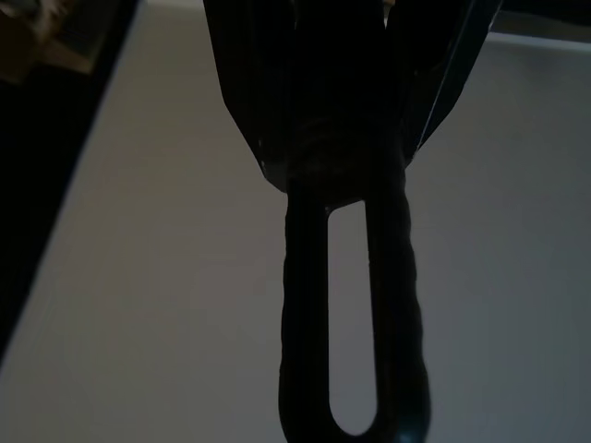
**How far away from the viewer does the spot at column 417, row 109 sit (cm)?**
The camera depth at the spot at column 417, row 109 is 7.0 centimeters.

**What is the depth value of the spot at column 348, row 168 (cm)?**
The camera is separated from the spot at column 348, row 168 by 6.6 centimeters.

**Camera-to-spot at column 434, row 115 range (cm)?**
Measured from the camera, the spot at column 434, row 115 is 7.2 centimeters away.

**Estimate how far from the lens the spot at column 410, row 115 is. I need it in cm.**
The range from the camera to the spot at column 410, row 115 is 7.1 centimeters.

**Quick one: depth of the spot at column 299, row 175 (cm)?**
Relative to the camera, the spot at column 299, row 175 sits at a depth of 6.7 centimeters.

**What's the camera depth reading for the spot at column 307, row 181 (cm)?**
The camera is separated from the spot at column 307, row 181 by 6.7 centimeters.

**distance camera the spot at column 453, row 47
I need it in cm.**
The camera's distance to the spot at column 453, row 47 comes out to 6.1 centimeters.

